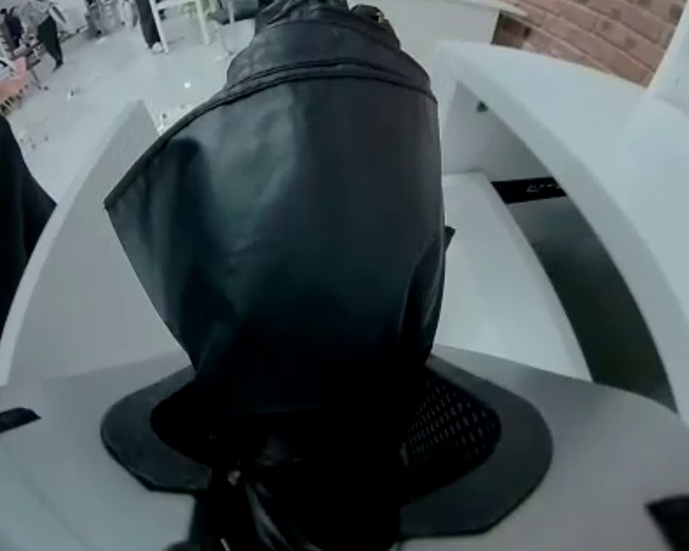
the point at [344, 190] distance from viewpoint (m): 0.062
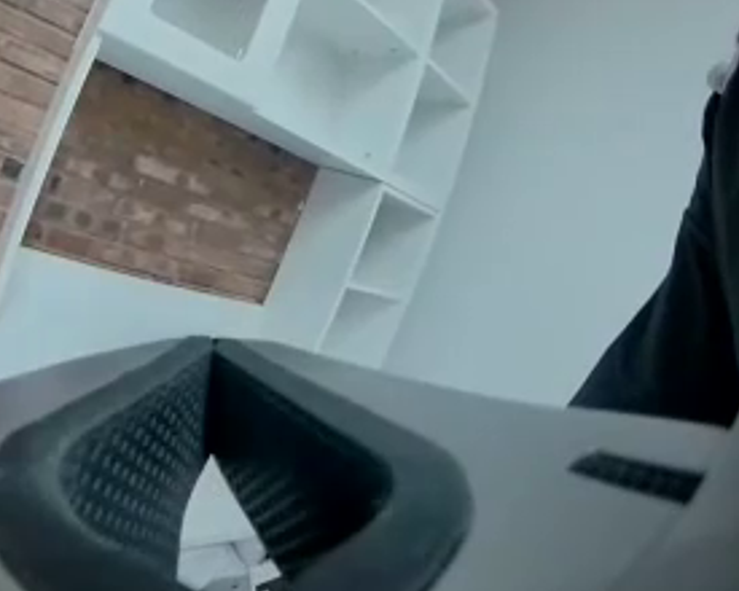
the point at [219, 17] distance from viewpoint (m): 0.514
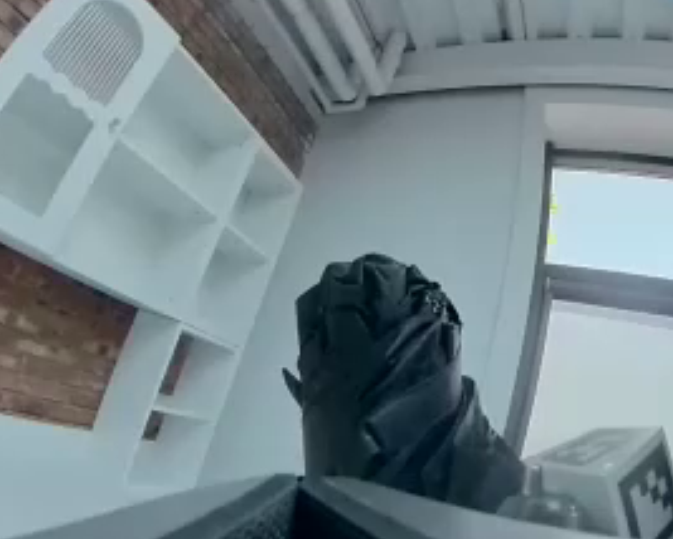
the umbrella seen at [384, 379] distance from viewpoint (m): 0.159
